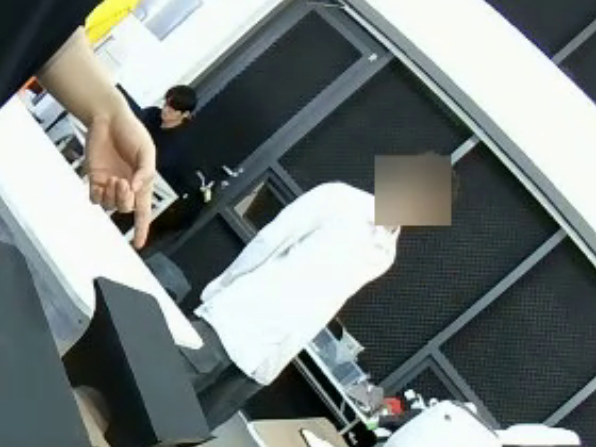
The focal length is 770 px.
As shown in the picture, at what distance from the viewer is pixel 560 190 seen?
4.084m

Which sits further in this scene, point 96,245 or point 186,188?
point 186,188

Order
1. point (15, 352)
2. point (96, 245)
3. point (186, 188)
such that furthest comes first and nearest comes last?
point (186, 188)
point (96, 245)
point (15, 352)

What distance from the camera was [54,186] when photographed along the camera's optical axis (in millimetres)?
1685

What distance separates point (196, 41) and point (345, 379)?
2334 mm

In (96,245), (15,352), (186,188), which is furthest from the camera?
(186,188)

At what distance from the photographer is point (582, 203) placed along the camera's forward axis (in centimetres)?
402.2

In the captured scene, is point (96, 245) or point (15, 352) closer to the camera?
point (15, 352)

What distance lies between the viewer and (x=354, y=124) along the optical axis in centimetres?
479.2

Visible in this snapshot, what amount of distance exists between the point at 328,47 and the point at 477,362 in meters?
2.163

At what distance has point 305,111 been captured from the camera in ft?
15.880

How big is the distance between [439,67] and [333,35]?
2.597 feet

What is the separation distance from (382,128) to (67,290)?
366.3cm

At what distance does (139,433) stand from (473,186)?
149.05 inches

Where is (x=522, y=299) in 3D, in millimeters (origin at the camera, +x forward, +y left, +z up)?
(4248, -1277, -395)

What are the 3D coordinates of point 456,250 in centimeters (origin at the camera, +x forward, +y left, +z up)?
(443.9, -92.4, -13.8)

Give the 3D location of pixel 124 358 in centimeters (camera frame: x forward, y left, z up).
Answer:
(97.4, 22.5, -17.4)

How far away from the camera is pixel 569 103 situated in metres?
4.177

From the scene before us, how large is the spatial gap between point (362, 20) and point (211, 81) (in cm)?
107.6

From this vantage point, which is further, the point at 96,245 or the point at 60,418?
the point at 96,245

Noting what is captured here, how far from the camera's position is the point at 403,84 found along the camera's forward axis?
187.19 inches

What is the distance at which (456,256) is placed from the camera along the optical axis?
4430 mm

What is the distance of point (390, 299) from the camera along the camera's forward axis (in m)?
4.482
